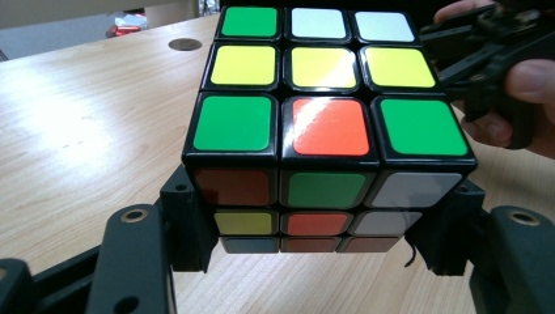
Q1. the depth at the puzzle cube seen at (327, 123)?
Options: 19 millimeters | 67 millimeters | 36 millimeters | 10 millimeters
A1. 67 millimeters

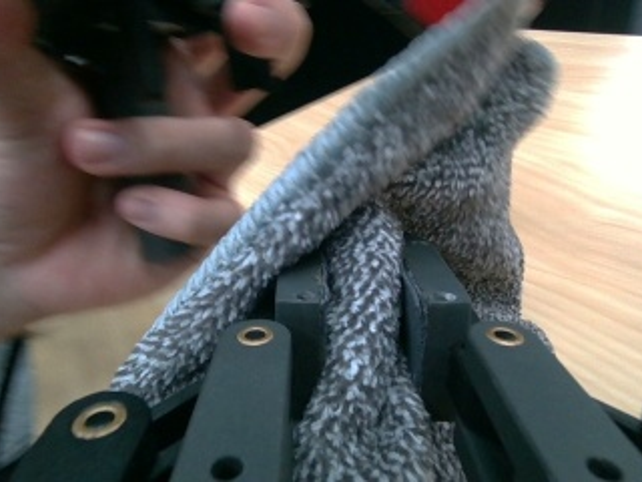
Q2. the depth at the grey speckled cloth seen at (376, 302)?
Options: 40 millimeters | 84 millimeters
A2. 84 millimeters

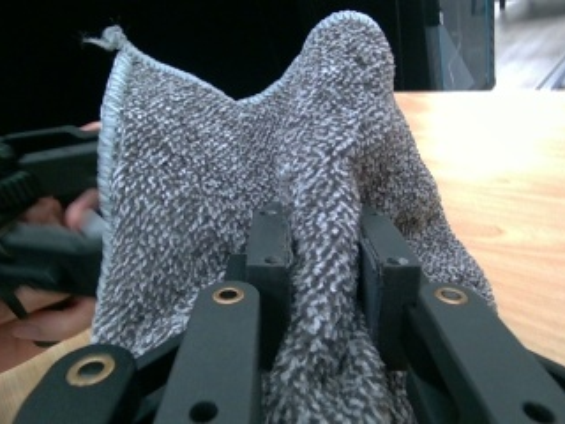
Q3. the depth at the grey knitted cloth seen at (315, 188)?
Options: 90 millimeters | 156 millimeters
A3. 90 millimeters

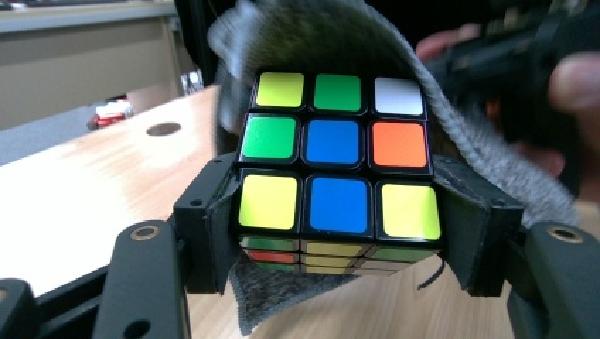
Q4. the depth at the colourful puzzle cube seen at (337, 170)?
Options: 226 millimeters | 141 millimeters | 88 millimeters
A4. 88 millimeters

